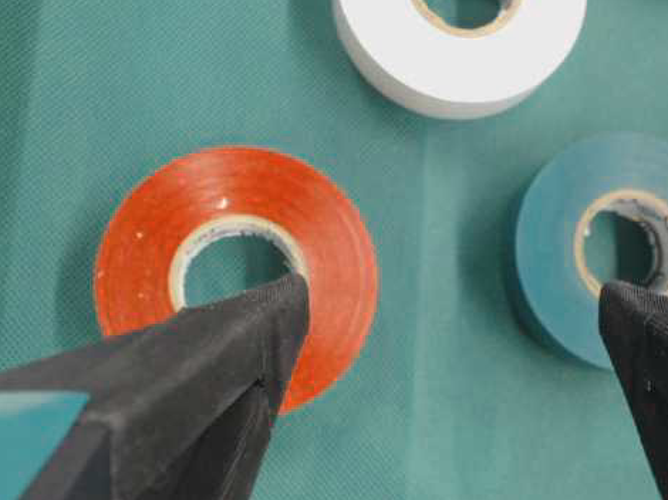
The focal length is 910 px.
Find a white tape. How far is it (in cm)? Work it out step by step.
Pixel: (439, 68)
Edges: (336, 22), (582, 22)
Apparent span = 582 − 336 = 246 px
Actual span ≈ 7.4 cm
Distance from the camera = focal length × actual span ÷ apparent span = 910 × 7.4 ÷ 246 = 27.4 cm
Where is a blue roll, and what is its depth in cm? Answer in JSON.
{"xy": [638, 178], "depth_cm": 27.2}
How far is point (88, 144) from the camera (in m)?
0.258
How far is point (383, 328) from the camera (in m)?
0.269
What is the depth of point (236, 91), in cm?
26.9
